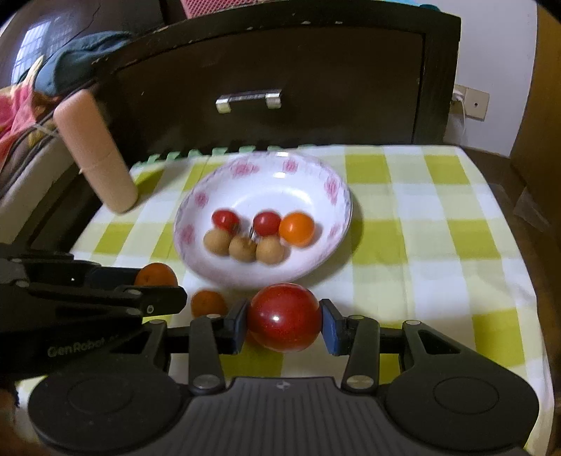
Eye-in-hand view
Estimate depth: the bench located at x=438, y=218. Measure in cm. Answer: 24.8 centimetres from the camera.
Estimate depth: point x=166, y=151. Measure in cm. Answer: 40.7 centimetres from the camera.
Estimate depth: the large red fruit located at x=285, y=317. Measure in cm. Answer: 11.8 centimetres from the camera.
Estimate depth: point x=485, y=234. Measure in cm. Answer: 22.1 centimetres from the camera.
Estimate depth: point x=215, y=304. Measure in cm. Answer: 21.0 centimetres from the camera.
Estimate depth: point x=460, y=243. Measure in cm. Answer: 22.4 centimetres from the camera.
